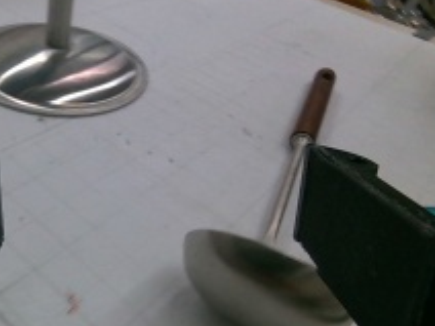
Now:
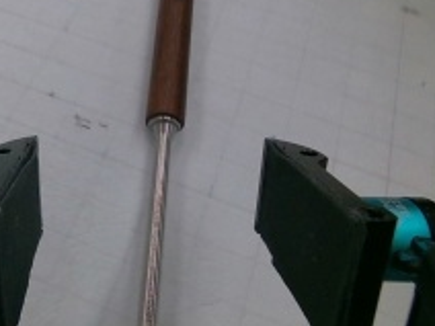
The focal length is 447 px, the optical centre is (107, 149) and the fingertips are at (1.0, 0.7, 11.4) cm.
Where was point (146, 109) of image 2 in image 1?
[292, 131]
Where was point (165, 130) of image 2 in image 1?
[303, 140]
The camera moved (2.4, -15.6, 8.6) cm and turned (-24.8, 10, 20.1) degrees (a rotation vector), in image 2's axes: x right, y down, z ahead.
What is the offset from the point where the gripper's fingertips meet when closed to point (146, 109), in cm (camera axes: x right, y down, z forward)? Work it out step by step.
Same point in image 1: (292, 131)
Lens distortion: small
Corrected for the turn = (292, 131) rotated by (24.8, -10, -20.1) degrees = (172, -127)
Disparity in y = -127 - 109 = -236 px
Pixels from centre = -127 - 149 = -276 px
Depth = (focal length · move down - pixels from centre · move ahead) / disparity = (447 · (-15.6) - (-276) · 8.6) / (-236) = (-6973.2 - (-2373.6)) / (-236) = -4599.6 / (-236) = 19.5 cm
Right of the camera = (x - centre x) · depth / focal length = (146 - 107) · 19.5 / 447 = 1.7 cm
Down from the camera = (y - centre y) · depth / focal length = (109 - 149) · 19.5 / 447 = -1.7 cm
Offset = (right, down, depth) - fingertips = (1.7, -1.7, 19.5) - (1.0, 0.7, 11.4) = (0.7, -2.4, 8.1) cm
Between the fingers? no
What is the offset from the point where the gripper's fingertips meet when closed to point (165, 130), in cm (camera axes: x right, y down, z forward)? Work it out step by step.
Same point in image 1: (303, 140)
Lens distortion: small
Corrected for the turn = (303, 140) rotated by (24.8, -10, -20.1) degrees = (185, -120)
Disparity in y = -120 - 130 = -250 px
Pixels from centre = -120 - 149 = -269 px
Depth = (focal length · move down - pixels from centre · move ahead) / disparity = (447 · (-15.6) - (-269) · 8.6) / (-250) = (-6973.2 - (-2313.4)) / (-250) = -4659.8 / (-250) = 18.6 cm
Right of the camera = (x - centre x) · depth / focal length = (165 - 107) · 18.6 / 447 = 2.4 cm
Down from the camera = (y - centre y) · depth / focal length = (130 - 149) · 18.6 / 447 = -0.8 cm
Offset = (right, down, depth) - fingertips = (2.4, -0.8, 18.6) - (1.0, 0.7, 11.4) = (1.4, -1.5, 7.2) cm
Between the fingers? no
